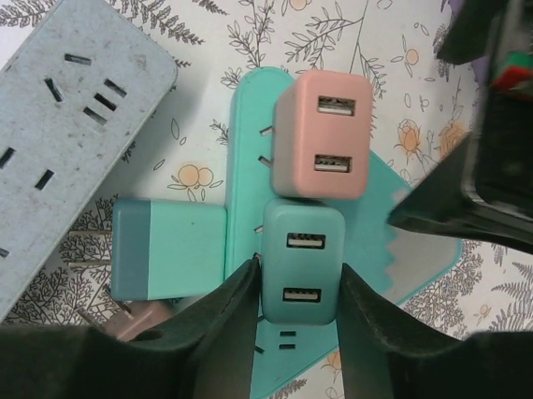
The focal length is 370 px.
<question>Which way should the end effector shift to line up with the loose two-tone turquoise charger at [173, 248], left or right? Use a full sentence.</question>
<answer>With the gripper as reference, the loose two-tone turquoise charger at [173, 248] sits to the left.</answer>
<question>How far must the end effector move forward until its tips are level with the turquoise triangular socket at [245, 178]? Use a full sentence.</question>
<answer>The axial distance from the jaws to the turquoise triangular socket at [245, 178] is 1.2 inches.</answer>
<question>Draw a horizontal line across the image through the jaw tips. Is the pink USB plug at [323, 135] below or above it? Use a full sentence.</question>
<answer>The pink USB plug at [323, 135] appears above the jaw tips in the image.</answer>
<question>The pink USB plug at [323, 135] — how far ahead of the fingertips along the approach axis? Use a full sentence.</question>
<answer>The approach depth from the fingertips to the pink USB plug at [323, 135] is about 0.6 inches.</answer>
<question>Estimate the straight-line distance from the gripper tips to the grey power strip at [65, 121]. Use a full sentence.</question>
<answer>The grey power strip at [65, 121] sits 4.0 inches from the gripper's fingertips.</answer>
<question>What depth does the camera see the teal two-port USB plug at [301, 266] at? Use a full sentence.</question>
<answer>From the viewpoint of this photo, the teal two-port USB plug at [301, 266] is 4.9 inches away.</answer>
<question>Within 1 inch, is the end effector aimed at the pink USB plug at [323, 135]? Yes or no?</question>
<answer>No</answer>
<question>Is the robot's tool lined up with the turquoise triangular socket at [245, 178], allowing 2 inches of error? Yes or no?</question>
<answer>Yes</answer>
